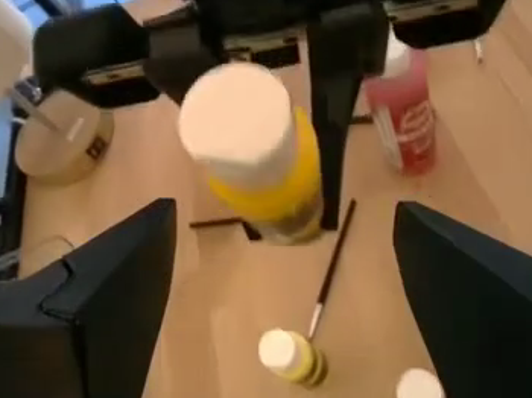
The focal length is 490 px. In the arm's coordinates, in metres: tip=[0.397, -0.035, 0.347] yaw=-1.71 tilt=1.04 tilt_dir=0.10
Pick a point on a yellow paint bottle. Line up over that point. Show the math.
Yellow paint bottle: pixel (245, 131)
Spot straight below the gripper: below the picture
Gap right in the picture ≈ -0.003 m
Gap up in the picture ≈ 0.017 m
Picture right, in the arm's axes = (cos(yaw), sin(yaw)) = (cos(-1.71), sin(-1.71)) = (-0.139, -0.990)
Picture up, in the arm's axes = (-sin(yaw), cos(yaw)) = (0.990, -0.139)
Move = gap right * picture right + gap up * picture up = -0.003 * (-0.139, -0.990) + 0.017 * (0.990, -0.139) = (0.017, 0.001) m
New position = tip + move = (0.397, -0.035) + (0.017, 0.001) = (0.414, -0.034) m
Length of the move = sqrt(0.017^2 + 0.001^2) = 0.017 m
Lined up before moving (within 0.02 m)? 0.017 < 0.02, so yes
